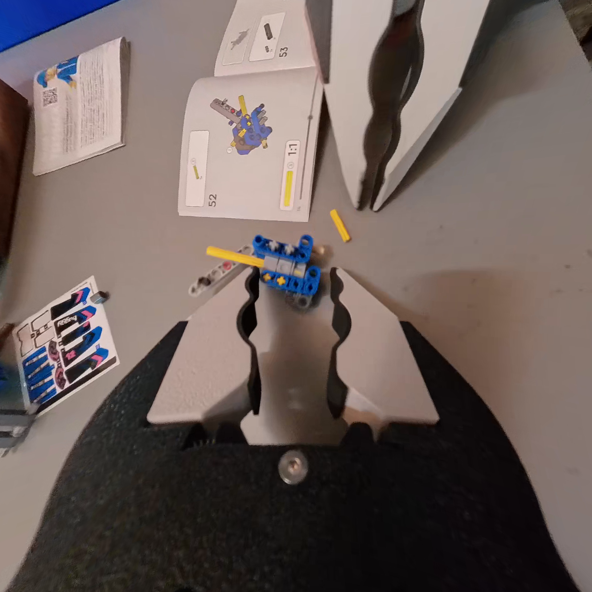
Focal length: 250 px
camera-to-long yellow axle at (235,256) distance (millimeters) = 142
camera-to-grey table at (464,304) distance (millimeters) = 136
camera-to-sticker sheet at (62,344) distance (millimeters) = 190
camera-to-spot at (576,514) distance (millimeters) = 107
camera-to-spot at (522,10) distance (millimeters) = 167
